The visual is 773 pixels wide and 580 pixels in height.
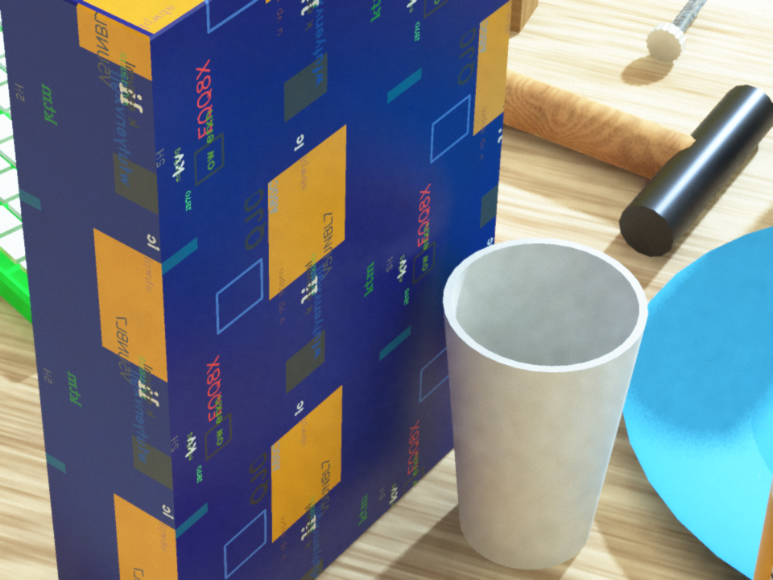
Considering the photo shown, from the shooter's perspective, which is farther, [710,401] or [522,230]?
[522,230]

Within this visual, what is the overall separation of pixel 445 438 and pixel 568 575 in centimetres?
7.8

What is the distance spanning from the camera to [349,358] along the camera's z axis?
2.662ft

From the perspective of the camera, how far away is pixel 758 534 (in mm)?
871

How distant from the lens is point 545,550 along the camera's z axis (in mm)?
863

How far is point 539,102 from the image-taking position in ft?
3.490

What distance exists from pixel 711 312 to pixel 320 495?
0.219 metres

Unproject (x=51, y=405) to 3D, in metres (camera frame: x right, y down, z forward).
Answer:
(-0.113, 0.039, 0.767)

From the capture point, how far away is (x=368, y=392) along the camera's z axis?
83.5 cm

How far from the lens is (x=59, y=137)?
68.3 cm

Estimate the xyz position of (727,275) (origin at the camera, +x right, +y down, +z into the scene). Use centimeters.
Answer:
(14.8, -0.6, 98.6)

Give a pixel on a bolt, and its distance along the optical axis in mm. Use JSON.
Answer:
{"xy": [671, 35], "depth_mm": 1119}

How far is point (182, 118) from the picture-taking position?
0.661m

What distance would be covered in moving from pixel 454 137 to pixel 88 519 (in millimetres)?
185

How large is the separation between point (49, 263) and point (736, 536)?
299 millimetres

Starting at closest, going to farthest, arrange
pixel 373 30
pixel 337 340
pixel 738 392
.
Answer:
pixel 373 30
pixel 337 340
pixel 738 392

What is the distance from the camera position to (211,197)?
69.2 cm

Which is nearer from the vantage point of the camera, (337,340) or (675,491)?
(337,340)
